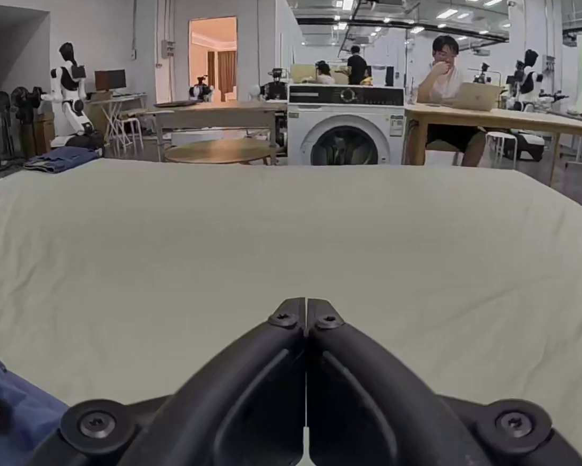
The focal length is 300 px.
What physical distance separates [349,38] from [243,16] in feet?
10.56

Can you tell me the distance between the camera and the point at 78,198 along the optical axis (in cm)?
70.6

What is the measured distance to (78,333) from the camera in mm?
310

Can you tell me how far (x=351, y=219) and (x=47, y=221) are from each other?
27.37 inches

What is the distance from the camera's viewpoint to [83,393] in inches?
9.42

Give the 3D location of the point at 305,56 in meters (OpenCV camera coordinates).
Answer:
(0.361, -4.712, 7.160)

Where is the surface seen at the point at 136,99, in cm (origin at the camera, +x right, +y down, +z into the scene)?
(-310.9, -247.1, 505.0)

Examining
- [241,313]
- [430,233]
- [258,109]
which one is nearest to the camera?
[241,313]

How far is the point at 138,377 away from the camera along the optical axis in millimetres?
273

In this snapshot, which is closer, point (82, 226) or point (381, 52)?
point (82, 226)

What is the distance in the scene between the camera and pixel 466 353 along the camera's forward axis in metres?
0.29

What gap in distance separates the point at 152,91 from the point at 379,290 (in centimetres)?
635.3

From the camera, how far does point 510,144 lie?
2693 millimetres

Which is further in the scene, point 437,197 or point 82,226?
point 437,197

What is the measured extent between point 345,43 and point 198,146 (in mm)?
6825

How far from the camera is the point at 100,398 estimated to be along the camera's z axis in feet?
0.79

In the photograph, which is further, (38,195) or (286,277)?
(38,195)

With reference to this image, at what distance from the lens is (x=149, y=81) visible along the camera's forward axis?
5.16 m

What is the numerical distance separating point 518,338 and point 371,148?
1303 millimetres

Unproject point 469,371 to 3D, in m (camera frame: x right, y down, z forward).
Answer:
(0.183, 0.157, 0.269)

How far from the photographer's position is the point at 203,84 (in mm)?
3316

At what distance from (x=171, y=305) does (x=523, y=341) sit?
0.44m

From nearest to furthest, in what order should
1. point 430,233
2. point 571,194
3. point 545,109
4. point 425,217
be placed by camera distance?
point 430,233
point 425,217
point 571,194
point 545,109
